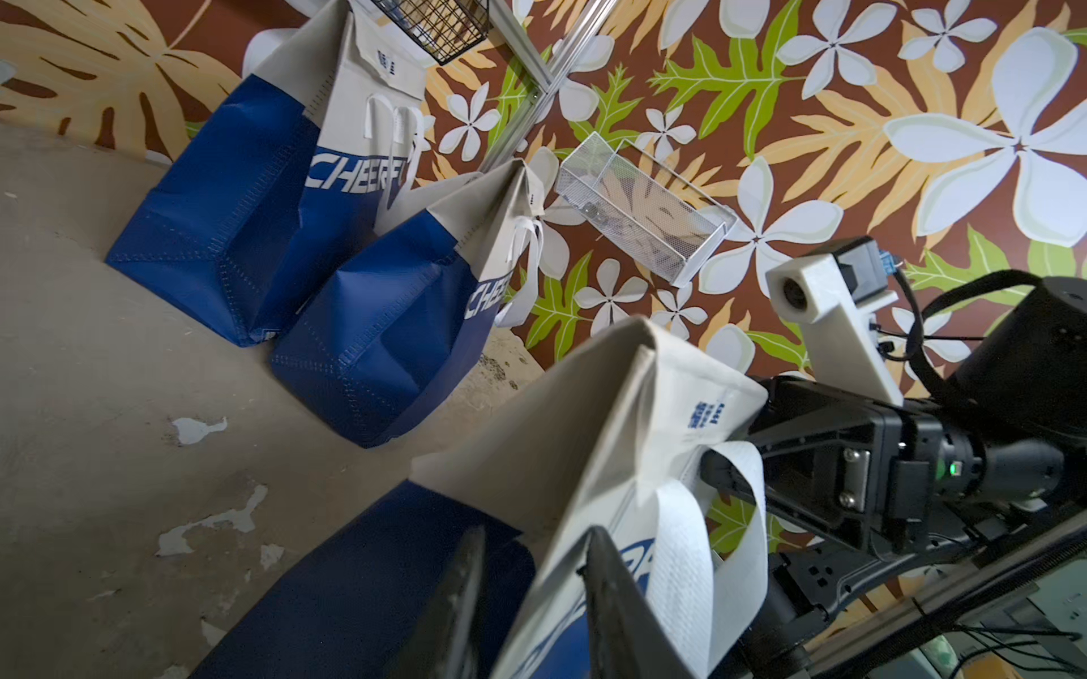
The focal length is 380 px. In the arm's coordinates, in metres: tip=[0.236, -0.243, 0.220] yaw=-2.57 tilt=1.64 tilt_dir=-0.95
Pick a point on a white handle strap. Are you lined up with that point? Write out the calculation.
White handle strap: at (511, 314)
Where the gripper would land, going straight down: (539, 548)
Error right in the picture ≈ 0.010 m (measured parallel to the ground, though from here the point appears left of the landing spot)
Error up in the picture ≈ 0.315 m
Picture right, in the arm's axes = (cos(yaw), sin(yaw)) = (cos(-2.57), sin(-2.57)) = (-0.841, -0.541)
Picture up, in the arm's axes = (-sin(yaw), cos(yaw)) = (0.541, -0.841)
Move = error right × picture right + error up × picture up = 0.010 × (-0.841, -0.541) + 0.315 × (0.541, -0.841) = (0.162, -0.270) m
Target = tip + move = (0.236, -0.243) + (0.162, -0.270) = (0.398, -0.513) m
Length of the move = √(0.162² + (-0.270)²) = 0.315 m
Lined up (within 0.02 m)? 0.315 ≥ 0.02, so no
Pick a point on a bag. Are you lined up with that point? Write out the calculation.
Bag: at (258, 213)
Where the gripper would land, going straight down: (539, 548)
Error right in the picture ≈ -0.212 m
Error up in the picture ≈ 0.256 m
Picture right, in the arm's axes = (cos(yaw), sin(yaw)) = (cos(-2.57), sin(-2.57)) = (-0.841, -0.541)
Picture up, in the arm's axes = (-sin(yaw), cos(yaw)) = (0.541, -0.841)
Move = error right × picture right + error up × picture up = -0.212 × (-0.841, -0.541) + 0.256 × (0.541, -0.841) = (0.317, -0.101) m
Target = tip + move = (0.236, -0.243) + (0.317, -0.101) = (0.553, -0.344) m
Length of the move = √(0.317² + (-0.101)²) = 0.333 m
Lined up (within 0.02 m)? 0.333 ≥ 0.02, so no
